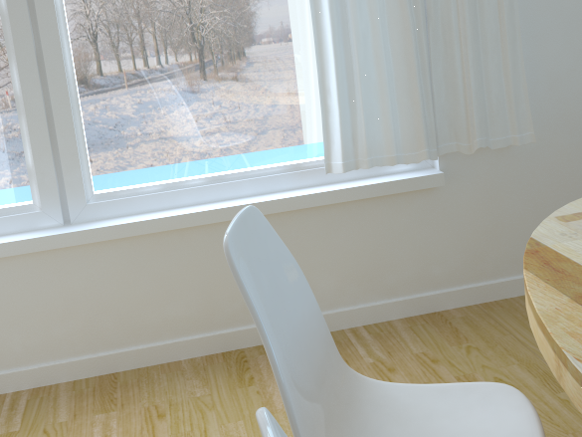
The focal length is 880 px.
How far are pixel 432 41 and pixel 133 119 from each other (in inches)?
43.1

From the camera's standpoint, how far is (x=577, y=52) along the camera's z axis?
10.7 feet

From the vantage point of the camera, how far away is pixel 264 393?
115 inches

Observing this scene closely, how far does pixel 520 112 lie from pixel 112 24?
1.50 metres

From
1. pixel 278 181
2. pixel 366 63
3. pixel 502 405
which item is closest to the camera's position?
pixel 502 405

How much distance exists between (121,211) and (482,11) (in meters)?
1.47

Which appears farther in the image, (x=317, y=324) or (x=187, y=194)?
(x=187, y=194)

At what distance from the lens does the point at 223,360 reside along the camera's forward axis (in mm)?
3200

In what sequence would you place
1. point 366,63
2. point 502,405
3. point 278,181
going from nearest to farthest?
point 502,405 → point 366,63 → point 278,181

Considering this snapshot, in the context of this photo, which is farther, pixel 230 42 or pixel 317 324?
pixel 230 42

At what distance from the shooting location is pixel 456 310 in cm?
339

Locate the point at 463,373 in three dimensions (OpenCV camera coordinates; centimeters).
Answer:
(55, 50, 287)

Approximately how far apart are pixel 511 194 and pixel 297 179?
83 cm

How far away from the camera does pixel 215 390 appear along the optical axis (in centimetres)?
297

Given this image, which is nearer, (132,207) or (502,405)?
(502,405)

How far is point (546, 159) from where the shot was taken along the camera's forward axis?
3.35 metres

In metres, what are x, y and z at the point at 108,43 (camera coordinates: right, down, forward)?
(-0.63, -0.61, 3.04)

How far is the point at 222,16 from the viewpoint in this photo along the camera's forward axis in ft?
10.1

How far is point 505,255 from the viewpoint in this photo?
3.41 m

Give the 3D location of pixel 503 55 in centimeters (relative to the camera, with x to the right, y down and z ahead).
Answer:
(77, -59, 315)

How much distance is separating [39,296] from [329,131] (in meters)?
1.16

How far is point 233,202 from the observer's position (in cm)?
316

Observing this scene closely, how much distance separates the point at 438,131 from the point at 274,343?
5.90 ft
